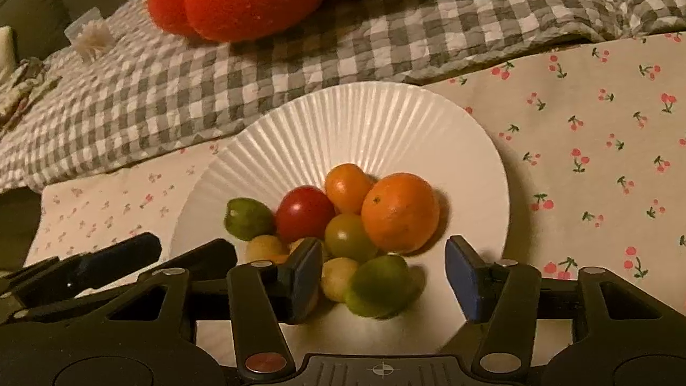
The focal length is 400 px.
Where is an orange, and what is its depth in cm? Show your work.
Pixel: (400, 213)
Endpoints: (370, 237), (432, 189)
Apparent size = sqrt((432 - 370)**2 + (237 - 189)**2) = 78 px
Actual size ~ 4.0 cm
Depth = focal length * actual size / apparent size = 400 * 4.0 / 78 = 20.5 cm
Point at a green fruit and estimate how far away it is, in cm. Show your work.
Pixel: (248, 218)
Endpoints: (249, 198), (249, 240)
Apparent size = 240 - 198 = 42 px
Actual size ~ 2.6 cm
Depth = focal length * actual size / apparent size = 400 * 2.6 / 42 = 24.8 cm
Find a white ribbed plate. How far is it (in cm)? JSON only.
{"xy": [382, 126], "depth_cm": 26.4}
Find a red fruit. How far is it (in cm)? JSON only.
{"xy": [304, 213], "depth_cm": 22.7}
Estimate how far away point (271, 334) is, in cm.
6.6
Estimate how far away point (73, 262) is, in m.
0.147
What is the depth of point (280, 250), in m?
0.219
